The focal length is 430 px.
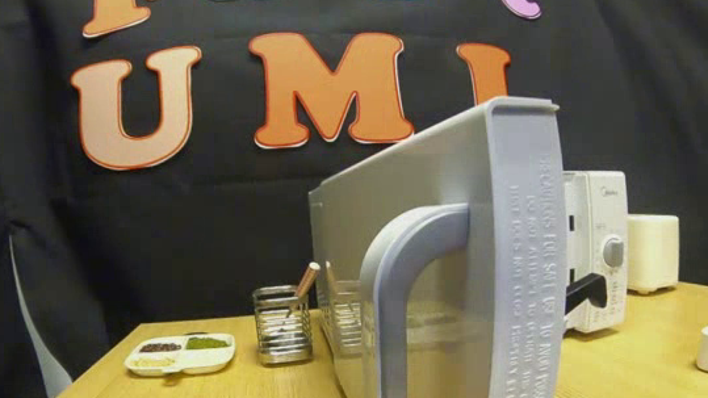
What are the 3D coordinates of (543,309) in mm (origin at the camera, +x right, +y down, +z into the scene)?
(61, 37, 120)

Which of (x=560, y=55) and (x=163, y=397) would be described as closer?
(x=163, y=397)

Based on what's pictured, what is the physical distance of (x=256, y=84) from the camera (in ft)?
2.987

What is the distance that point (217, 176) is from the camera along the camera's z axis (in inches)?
35.15

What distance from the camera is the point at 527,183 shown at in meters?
0.121

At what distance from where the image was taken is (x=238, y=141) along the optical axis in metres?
0.901

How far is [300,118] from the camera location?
36.95 inches

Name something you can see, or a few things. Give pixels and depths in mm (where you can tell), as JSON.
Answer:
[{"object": "door", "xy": [436, 262]}, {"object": "divided white tray", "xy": [180, 353], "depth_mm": 524}]

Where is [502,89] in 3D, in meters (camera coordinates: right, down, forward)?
(0.403, -0.340, 1.053)

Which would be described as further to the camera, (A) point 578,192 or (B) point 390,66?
(B) point 390,66

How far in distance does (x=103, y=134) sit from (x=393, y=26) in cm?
76.7

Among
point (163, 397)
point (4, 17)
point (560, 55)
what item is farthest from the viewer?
point (560, 55)

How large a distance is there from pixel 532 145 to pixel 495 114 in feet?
0.051

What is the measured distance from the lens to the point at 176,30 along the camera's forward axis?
0.880m

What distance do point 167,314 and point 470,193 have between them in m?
0.930

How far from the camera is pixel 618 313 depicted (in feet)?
1.644

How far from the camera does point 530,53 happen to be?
3.578ft

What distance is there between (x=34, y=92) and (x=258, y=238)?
0.742 metres
